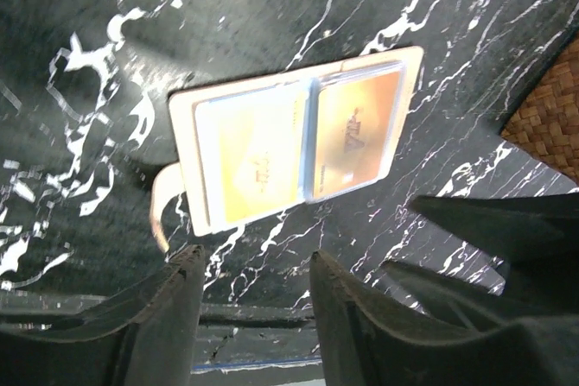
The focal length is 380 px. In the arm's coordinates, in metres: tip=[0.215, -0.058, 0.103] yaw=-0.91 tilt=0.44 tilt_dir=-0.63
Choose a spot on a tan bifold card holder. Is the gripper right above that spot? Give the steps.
Tan bifold card holder: at (287, 136)
Where the gripper would land: (191, 143)
Gap right in the picture: about 0.057 m
Gap up in the picture: about -0.006 m
Picture right, in the arm's axes = (cos(yaw), sin(yaw)) = (cos(-0.91), sin(-0.91)) = (0.614, -0.790)
Picture up, in the arm's axes = (-sin(yaw), cos(yaw)) = (0.790, 0.614)
Move = gap right * picture right + gap up * picture up = 0.057 * (0.614, -0.790) + (-0.006) * (0.790, 0.614) = (0.030, -0.049) m
Target = tip + move = (0.215, -0.058) + (0.030, -0.049) = (0.245, -0.107) m
Length of the move = sqrt(0.030^2 + (-0.049)^2) = 0.057 m
Lined up (within 0.02 m)? 0.057 >= 0.02, so no
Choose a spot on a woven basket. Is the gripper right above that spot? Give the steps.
Woven basket: at (569, 125)
Where the gripper would land: (191, 143)
Gap right in the picture: about 0.288 m
Gap up in the picture: about -0.035 m (measured in the arm's xy plane; from this camera angle, the point appears above the landing spot)
Picture right, in the arm's axes = (cos(yaw), sin(yaw)) = (cos(-0.91), sin(-0.91)) = (0.614, -0.790)
Picture up, in the arm's axes = (-sin(yaw), cos(yaw)) = (0.790, 0.614)
Move = gap right * picture right + gap up * picture up = 0.288 * (0.614, -0.790) + (-0.035) * (0.790, 0.614) = (0.149, -0.249) m
Target = tip + move = (0.215, -0.058) + (0.149, -0.249) = (0.364, -0.307) m
Length of the move = sqrt(0.149^2 + (-0.249)^2) = 0.290 m
Lined up (within 0.02 m)? 0.290 >= 0.02, so no
